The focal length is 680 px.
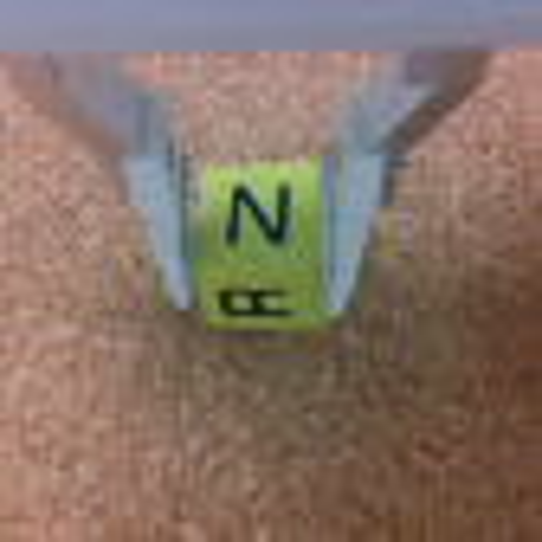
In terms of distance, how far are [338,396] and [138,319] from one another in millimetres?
68

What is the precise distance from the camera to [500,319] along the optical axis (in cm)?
19.5

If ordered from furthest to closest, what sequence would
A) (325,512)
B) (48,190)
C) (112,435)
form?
1. (48,190)
2. (112,435)
3. (325,512)

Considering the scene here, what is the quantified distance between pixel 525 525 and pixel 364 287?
0.078 m

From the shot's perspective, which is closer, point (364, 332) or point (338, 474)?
point (338, 474)

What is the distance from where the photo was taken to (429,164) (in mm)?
230

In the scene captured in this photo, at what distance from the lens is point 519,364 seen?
187 millimetres

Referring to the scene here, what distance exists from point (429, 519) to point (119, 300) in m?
0.114

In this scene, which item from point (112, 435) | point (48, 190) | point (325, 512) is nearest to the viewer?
point (325, 512)

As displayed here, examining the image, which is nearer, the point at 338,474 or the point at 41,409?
the point at 338,474

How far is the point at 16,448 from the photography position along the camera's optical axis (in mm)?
195

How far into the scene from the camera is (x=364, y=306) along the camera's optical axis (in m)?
0.204

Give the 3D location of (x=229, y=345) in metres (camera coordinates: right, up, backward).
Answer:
(-0.015, -0.022, -0.204)

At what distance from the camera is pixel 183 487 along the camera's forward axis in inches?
7.17

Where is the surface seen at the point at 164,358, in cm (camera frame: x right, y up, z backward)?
(-3.4, -2.6, -20.4)

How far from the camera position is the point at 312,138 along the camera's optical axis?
0.243 metres

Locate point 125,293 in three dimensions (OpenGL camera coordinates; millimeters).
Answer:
(-49, -7, -219)

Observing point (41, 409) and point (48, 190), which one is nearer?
point (41, 409)

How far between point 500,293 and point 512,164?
5.0cm

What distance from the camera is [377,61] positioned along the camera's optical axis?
0.851 ft

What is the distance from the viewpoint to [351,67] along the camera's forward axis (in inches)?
10.24

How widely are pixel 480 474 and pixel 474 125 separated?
0.121 m

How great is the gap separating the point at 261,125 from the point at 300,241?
0.085 metres
